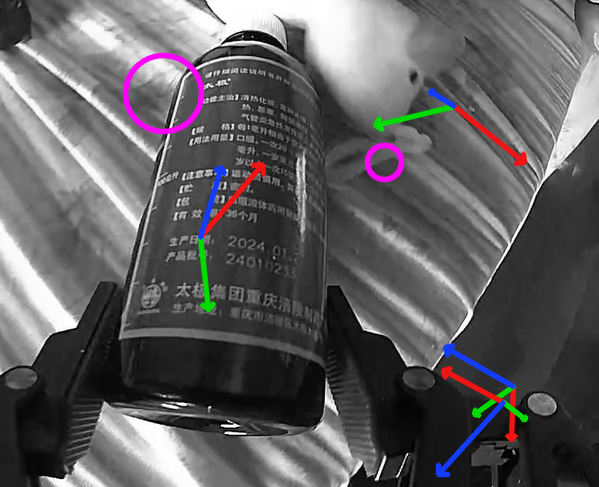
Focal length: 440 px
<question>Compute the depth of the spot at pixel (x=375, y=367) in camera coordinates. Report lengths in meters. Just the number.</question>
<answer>0.091</answer>
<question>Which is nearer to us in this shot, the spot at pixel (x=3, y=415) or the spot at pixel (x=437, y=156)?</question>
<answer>spot at pixel (x=3, y=415)</answer>
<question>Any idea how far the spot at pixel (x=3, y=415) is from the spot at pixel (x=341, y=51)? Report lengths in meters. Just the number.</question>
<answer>0.141</answer>
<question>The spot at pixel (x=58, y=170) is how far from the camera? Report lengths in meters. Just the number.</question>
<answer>0.135</answer>
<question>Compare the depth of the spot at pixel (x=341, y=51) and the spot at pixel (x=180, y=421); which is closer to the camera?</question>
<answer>spot at pixel (x=180, y=421)</answer>
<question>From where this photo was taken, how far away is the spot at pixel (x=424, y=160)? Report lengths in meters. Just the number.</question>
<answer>0.192</answer>
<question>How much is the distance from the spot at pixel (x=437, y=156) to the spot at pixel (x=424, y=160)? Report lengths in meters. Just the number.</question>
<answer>0.010</answer>
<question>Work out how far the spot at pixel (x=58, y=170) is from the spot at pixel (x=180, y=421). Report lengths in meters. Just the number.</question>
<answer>0.096</answer>
